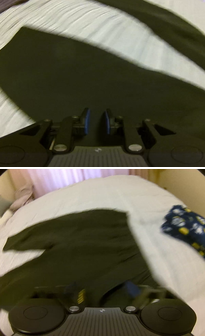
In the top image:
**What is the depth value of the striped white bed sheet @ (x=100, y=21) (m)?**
roughly 0.263 metres

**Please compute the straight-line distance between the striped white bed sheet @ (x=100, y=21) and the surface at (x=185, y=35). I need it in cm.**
roughly 26.4 centimetres

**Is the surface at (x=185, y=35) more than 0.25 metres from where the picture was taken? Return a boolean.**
true

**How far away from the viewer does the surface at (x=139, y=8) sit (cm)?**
roughly 34.9 centimetres

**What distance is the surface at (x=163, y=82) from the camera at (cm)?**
roughly 20.1 centimetres

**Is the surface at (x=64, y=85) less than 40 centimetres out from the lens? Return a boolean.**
true

